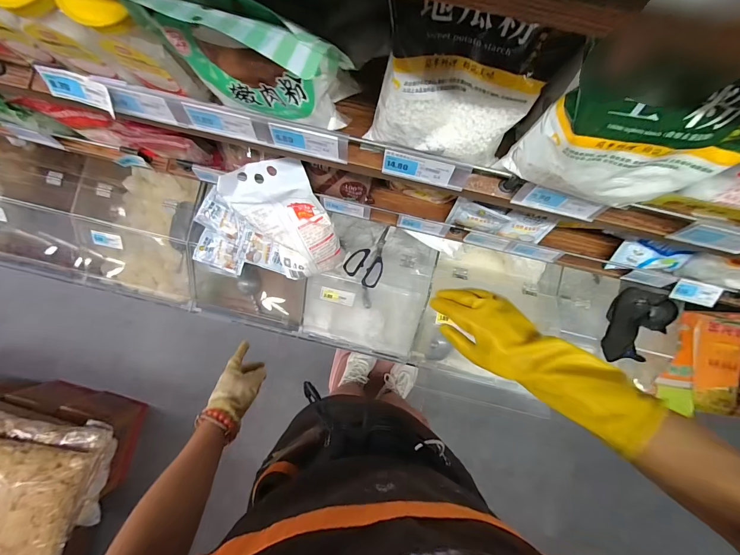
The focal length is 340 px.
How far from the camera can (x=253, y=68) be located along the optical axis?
1.017 feet

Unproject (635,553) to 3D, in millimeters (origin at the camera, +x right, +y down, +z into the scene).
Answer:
(826, 858, 1059)

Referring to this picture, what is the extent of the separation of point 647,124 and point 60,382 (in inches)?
88.11

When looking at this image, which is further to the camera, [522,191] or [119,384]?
[119,384]

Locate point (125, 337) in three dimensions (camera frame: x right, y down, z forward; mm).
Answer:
(-1261, 307, 1753)

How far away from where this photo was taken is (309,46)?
0.243 metres

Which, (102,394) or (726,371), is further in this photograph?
(102,394)

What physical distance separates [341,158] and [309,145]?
0.135ft

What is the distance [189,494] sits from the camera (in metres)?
0.406

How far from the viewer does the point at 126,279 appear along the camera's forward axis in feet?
3.083

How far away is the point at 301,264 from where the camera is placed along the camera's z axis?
745mm

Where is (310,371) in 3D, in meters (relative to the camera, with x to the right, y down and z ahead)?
(-0.302, 0.481, 1.741)

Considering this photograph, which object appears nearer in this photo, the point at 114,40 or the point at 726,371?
the point at 114,40

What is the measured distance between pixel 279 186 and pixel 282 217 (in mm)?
71

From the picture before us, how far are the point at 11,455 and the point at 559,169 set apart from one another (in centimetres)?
175.9

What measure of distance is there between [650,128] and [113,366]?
214.5 centimetres

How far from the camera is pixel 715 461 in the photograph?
27.8cm

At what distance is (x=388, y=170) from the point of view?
0.408 meters

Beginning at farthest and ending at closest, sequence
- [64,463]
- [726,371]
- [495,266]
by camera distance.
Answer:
[726,371], [64,463], [495,266]

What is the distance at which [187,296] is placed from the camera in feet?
3.040

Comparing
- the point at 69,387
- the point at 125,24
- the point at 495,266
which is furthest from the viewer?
the point at 69,387

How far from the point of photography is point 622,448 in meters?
0.322

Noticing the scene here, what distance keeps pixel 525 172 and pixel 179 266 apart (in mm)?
926
